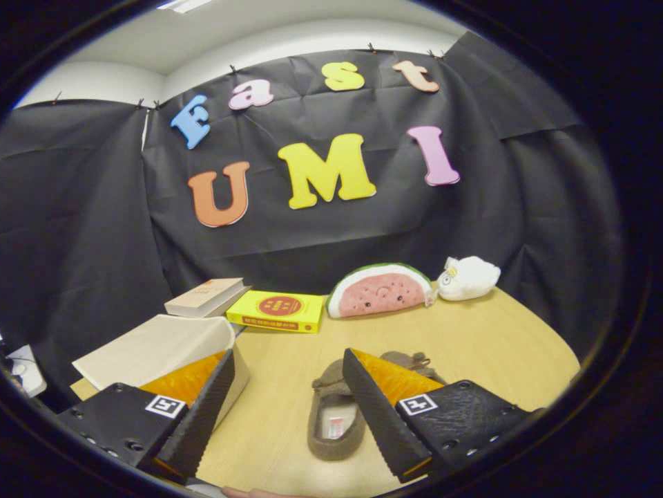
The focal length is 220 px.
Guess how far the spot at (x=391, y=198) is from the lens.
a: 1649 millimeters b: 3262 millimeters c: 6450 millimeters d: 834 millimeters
d

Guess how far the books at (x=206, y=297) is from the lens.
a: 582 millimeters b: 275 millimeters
a

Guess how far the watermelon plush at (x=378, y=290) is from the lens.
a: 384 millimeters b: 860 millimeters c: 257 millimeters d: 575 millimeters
d

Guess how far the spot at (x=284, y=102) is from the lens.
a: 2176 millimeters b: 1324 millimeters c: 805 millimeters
c

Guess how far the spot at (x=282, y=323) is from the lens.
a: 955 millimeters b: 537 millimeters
b

